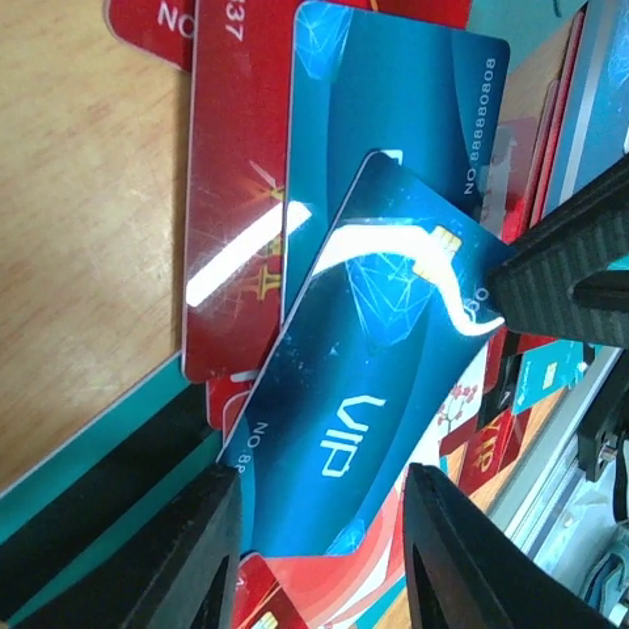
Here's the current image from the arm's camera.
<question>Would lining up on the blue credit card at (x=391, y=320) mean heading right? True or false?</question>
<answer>true</answer>
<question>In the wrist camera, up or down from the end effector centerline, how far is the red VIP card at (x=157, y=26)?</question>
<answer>up 3.0 inches</answer>
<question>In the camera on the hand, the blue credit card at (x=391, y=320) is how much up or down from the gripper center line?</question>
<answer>up 0.9 inches</answer>
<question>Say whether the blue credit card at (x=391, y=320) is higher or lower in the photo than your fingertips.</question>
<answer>higher</answer>
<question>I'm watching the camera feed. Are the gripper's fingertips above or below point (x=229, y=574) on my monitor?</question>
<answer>above</answer>
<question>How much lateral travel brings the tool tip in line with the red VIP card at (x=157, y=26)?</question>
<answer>left 0.8 inches</answer>
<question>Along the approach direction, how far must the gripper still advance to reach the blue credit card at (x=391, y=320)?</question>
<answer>0.9 inches</answer>
